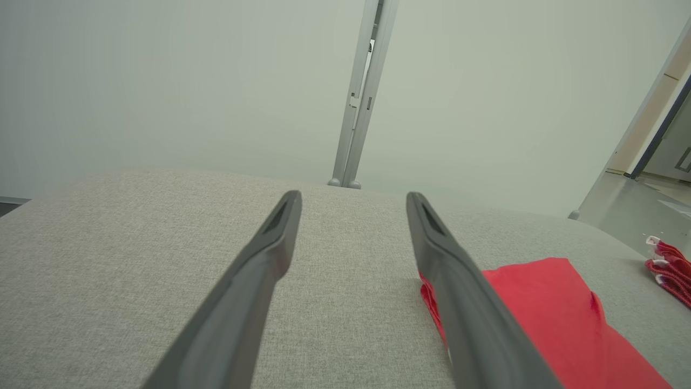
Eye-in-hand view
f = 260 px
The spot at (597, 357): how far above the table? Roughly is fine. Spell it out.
two centimetres
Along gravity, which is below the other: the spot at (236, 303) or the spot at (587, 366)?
the spot at (587, 366)
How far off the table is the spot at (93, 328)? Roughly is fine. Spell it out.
zero centimetres
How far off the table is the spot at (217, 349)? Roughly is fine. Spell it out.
fifteen centimetres
